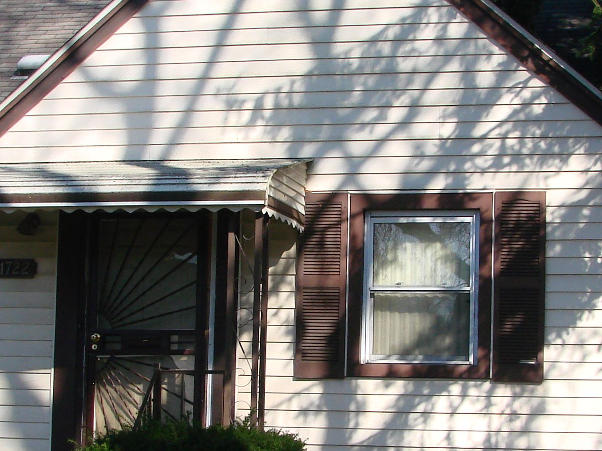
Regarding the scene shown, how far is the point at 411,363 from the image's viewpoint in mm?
10308

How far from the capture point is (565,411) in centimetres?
1001

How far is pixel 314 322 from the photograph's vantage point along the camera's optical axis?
10.5 m

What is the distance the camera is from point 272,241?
35.2ft

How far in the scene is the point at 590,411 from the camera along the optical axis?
32.8 feet

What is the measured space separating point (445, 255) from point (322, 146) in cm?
138

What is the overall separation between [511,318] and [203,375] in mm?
2494

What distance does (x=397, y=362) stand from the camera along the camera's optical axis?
10.3 meters

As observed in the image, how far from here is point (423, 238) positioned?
1055cm

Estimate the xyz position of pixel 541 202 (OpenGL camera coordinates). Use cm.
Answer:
(194, 18, -1027)

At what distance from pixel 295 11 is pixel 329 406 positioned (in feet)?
11.0

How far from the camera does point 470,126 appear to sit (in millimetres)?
10482

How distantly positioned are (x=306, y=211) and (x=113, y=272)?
5.69 feet

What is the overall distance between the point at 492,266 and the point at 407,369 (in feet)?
3.55

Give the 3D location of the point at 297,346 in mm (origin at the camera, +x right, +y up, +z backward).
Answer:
(-28, -998, -10485)

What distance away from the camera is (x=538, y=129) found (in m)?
10.4

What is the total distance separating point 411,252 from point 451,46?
1734 millimetres

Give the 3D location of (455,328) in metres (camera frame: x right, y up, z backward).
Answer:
(1.26, -0.84, -10.38)
